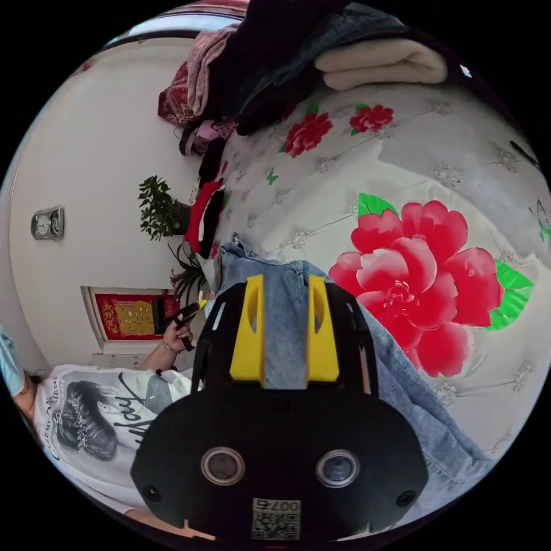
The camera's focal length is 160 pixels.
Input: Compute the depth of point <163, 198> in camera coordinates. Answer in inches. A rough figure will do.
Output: ~28 in.
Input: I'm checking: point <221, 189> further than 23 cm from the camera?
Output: Yes.
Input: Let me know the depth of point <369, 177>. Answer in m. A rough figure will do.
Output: ~0.16 m.
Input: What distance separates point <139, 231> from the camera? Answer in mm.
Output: ~924 mm.
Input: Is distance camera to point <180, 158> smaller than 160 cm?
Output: Yes.
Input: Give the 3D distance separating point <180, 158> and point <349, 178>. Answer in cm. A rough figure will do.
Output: ~134 cm.
